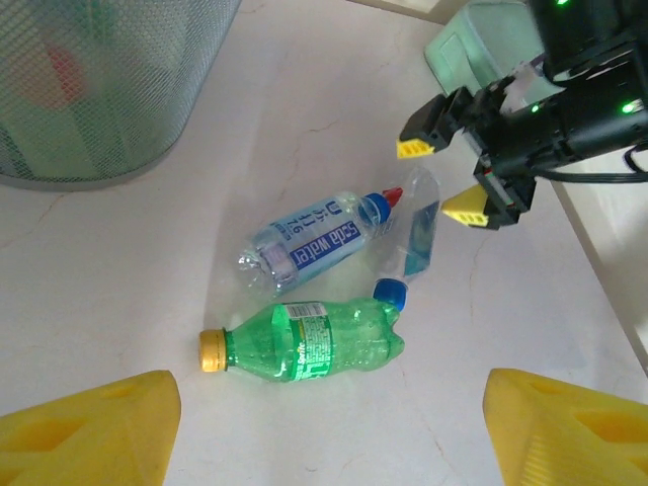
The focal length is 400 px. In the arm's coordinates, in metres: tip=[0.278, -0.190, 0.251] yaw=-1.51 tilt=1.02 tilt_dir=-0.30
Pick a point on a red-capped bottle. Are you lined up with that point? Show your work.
Red-capped bottle: at (304, 243)
Where the gripper would land if lowered straight down: (166, 427)
Offset right in the picture ≈ 0.073 m
Offset up in the picture ≈ 0.134 m
Picture right, in the arm's axes = (cos(yaw), sin(yaw)) = (cos(-1.51), sin(-1.51)) = (0.061, -0.998)
Picture up, in the arm's axes = (-sin(yaw), cos(yaw)) = (0.998, 0.061)
Move = offset right × picture right + offset up × picture up = 0.073 × (0.061, -0.998) + 0.134 × (0.998, 0.061) = (0.138, -0.065) m
Goal = tip + move = (0.278, -0.190) + (0.138, -0.065) = (0.416, -0.255) m
Length of the move = √(0.138² + (-0.065)²) = 0.153 m
Lined up (within 0.02 m)? 0.153 ≥ 0.02, so no
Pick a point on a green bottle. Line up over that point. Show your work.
Green bottle: at (304, 344)
Where the gripper would land if lowered straight down: (166, 427)
Offset right in the picture ≈ 0.077 m
Offset up in the picture ≈ 0.053 m
Picture right, in the arm's axes = (cos(yaw), sin(yaw)) = (cos(-1.51), sin(-1.51)) = (0.061, -0.998)
Picture up, in the arm's axes = (-sin(yaw), cos(yaw)) = (0.998, 0.061)
Move = offset right × picture right + offset up × picture up = 0.077 × (0.061, -0.998) + 0.053 × (0.998, 0.061) = (0.058, -0.074) m
Goal = tip + move = (0.278, -0.190) + (0.058, -0.074) = (0.336, -0.264) m
Length of the move = √(0.058² + (-0.074)²) = 0.094 m
Already lined up (within 0.02 m)? 0.094 ≥ 0.02, so no
